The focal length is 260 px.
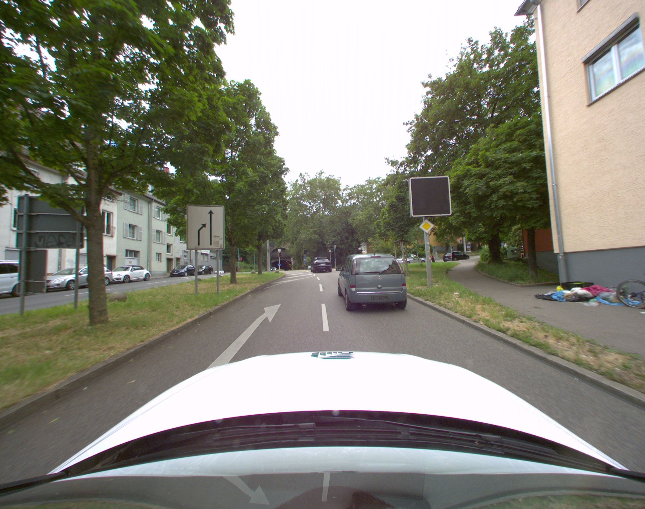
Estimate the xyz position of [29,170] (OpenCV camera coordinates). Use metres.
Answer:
(-5.61, -1.60, 5.09)

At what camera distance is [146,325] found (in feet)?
18.1

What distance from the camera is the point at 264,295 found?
10.5 m

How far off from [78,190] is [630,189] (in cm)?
1292

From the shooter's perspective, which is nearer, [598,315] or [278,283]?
[598,315]

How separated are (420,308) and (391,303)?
53.1 inches

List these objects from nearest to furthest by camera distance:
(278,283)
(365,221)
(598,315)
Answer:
(598,315) → (278,283) → (365,221)

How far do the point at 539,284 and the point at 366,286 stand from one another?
7.43 metres

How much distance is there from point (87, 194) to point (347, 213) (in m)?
47.4

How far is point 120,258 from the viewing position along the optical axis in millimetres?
27047

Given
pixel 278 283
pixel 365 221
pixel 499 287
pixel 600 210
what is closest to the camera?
pixel 600 210

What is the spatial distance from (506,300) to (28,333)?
11.1 metres

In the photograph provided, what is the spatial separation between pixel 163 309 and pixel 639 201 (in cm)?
1214

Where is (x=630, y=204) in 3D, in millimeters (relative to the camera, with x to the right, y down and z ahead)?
(7396, -1181, 5983)

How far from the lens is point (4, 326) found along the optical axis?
19.1 feet

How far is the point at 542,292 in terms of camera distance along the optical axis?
792 cm

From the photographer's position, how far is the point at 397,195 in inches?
587

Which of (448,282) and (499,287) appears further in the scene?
(448,282)

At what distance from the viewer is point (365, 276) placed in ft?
20.9

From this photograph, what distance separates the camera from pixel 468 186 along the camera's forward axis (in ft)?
33.4

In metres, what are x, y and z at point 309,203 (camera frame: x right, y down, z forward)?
(-2.50, -10.20, 52.41)

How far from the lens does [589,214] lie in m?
6.99

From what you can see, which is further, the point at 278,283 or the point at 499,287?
the point at 278,283
